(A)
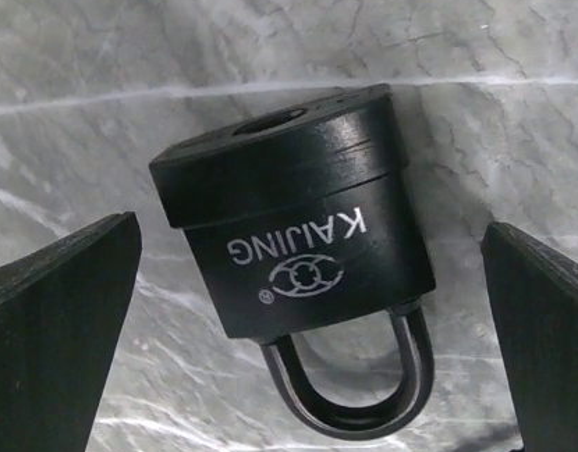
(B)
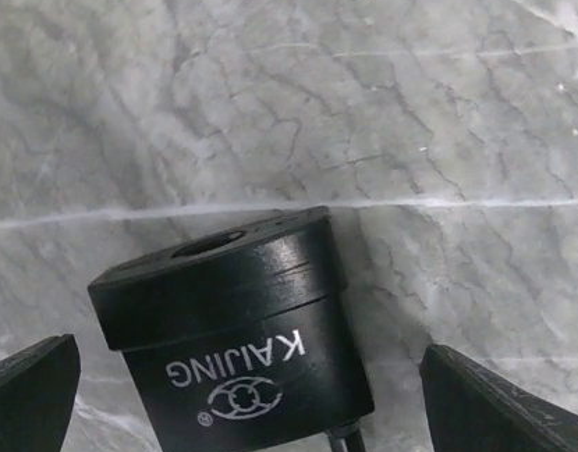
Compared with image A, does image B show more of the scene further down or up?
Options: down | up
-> up
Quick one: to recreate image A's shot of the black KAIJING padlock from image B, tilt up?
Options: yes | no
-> no
